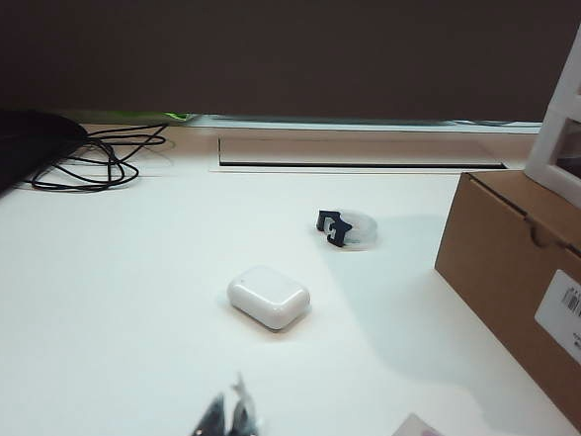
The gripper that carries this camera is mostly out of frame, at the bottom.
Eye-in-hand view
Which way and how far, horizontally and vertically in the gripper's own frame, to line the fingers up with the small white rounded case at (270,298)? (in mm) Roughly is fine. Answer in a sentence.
Move 5 mm right and 107 mm down.
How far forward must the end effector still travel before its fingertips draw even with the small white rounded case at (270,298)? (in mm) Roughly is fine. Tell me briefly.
About 186 mm, forward only.
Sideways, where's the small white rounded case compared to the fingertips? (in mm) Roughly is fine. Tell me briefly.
5 mm right or so.
